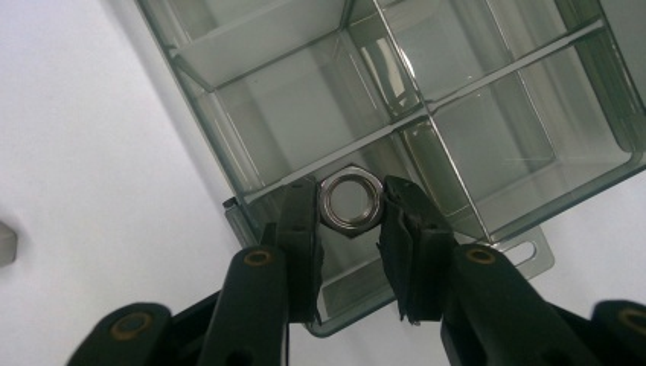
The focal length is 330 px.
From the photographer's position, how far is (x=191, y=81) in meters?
0.138

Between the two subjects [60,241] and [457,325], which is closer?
[457,325]

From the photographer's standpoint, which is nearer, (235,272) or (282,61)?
(235,272)

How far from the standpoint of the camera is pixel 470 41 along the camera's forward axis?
142 mm

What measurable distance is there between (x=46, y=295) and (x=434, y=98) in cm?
18.4

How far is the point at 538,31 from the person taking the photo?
0.143 metres

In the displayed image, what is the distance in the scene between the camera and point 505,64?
0.144m

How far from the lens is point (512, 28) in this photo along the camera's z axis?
0.468 ft

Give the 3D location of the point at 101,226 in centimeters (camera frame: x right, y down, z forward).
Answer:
(-9.3, 1.8, 13.8)

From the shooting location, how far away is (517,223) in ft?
0.361

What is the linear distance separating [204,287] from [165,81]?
0.289ft

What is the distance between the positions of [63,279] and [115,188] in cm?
4.4

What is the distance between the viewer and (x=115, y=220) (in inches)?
5.43

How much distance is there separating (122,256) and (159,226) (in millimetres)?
20

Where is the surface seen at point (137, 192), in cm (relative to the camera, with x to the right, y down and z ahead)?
(-7.7, 0.4, 13.8)

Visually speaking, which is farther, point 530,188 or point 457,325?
point 530,188

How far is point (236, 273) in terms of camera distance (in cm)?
6.4
